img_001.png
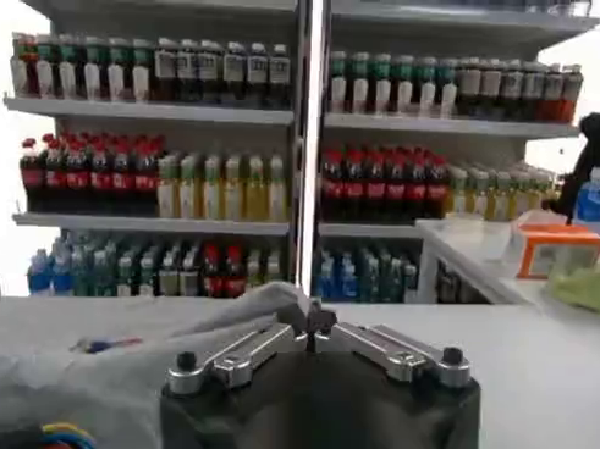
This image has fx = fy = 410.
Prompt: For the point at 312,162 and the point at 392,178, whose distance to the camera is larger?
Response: It's the point at 392,178.

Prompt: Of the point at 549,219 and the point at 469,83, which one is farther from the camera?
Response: My answer is the point at 469,83.

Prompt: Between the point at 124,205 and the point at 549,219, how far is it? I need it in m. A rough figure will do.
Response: I'd say 1.2 m.

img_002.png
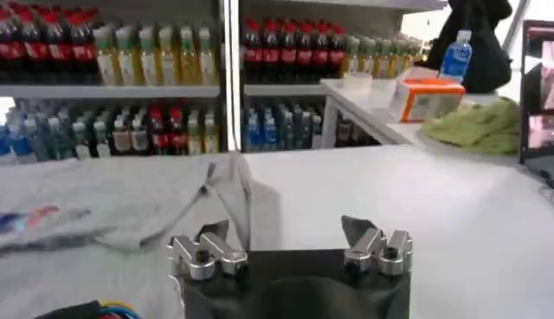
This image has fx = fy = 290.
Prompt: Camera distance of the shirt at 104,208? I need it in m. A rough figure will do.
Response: I'd say 0.3 m.

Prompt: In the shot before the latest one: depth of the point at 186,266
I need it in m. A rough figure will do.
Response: 1.4 m or so.

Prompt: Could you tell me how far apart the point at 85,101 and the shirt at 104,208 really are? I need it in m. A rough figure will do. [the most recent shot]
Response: approx 1.2 m

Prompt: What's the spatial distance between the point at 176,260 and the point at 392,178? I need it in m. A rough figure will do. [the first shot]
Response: Roughly 0.8 m in a straight line.

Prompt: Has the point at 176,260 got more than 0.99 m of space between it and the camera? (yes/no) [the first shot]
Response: Yes

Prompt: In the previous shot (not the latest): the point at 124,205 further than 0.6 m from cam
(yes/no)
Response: Yes

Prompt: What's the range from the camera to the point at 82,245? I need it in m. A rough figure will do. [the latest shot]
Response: It's 0.3 m away.

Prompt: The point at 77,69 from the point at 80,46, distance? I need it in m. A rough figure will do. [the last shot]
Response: It's about 0.1 m.

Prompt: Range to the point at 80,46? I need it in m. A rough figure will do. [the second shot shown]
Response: Estimated at 1.0 m.

